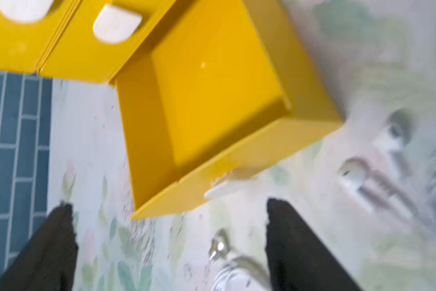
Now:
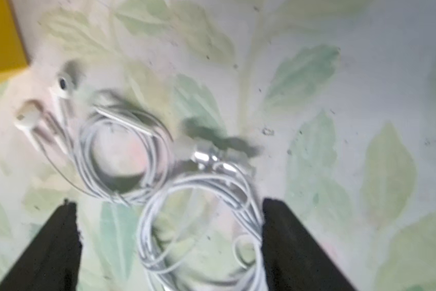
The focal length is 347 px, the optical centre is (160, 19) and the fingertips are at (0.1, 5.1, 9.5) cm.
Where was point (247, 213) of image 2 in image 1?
out of view
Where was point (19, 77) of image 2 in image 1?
[333, 135]
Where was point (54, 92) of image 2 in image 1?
[382, 145]
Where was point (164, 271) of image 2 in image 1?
out of view
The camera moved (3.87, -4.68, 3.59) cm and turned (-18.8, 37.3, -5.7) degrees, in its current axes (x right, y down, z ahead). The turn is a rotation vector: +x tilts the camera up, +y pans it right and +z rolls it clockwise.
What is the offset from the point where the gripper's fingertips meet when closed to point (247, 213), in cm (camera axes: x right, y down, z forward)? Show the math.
Match in image 1: out of view, so can't triangulate
Depth ≈ 18.5 cm
Right of the camera ≈ 4.6 cm
Down from the camera ≈ 9.6 cm
From the fingertips = (right, down, depth) − fingertips = (4.6, 9.6, 18.5) − (0.1, 5.1, 9.5) = (4.5, 4.5, 9.0) cm
Between the fingers? no
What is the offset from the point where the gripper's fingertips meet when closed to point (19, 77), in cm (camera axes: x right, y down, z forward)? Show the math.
Match in image 1: (333, 135)
Lens distortion: small
Corrected for the turn = (333, 135) rotated by (18.8, -37.3, 5.7) degrees = (85, 13)
Disparity in x = 85 − 19 = 66 px
Pixels from centre = 85 − 160 = -75 px
Depth = (focal length × move right − pixels from centre × move ahead) / disparity = (347 × 3.87 − (-75) × 3.59) / 66 = (1342.89 − (-269.25)) / 66 = 1612.14 / 66 = 24.4 cm
Right of the camera ≈ -10.0 cm
Down from the camera ≈ 3.8 cm
From the fingertips = (right, down, depth) − fingertips = (-10.0, 3.8, 24.4) − (0.1, 5.1, 9.5) = (-10.1, -1.3, 14.9) cm
Between the fingers? no
